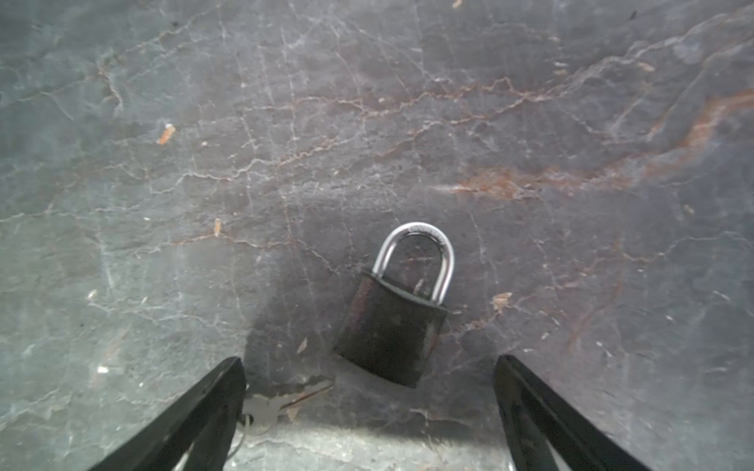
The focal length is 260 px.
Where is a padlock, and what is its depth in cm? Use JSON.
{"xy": [388, 336], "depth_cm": 8.7}
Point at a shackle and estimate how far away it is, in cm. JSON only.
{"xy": [425, 229], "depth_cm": 9.2}
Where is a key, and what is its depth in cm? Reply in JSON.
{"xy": [265, 408], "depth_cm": 10.2}
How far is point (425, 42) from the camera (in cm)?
10.0
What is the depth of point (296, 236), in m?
0.101
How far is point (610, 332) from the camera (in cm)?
9.7
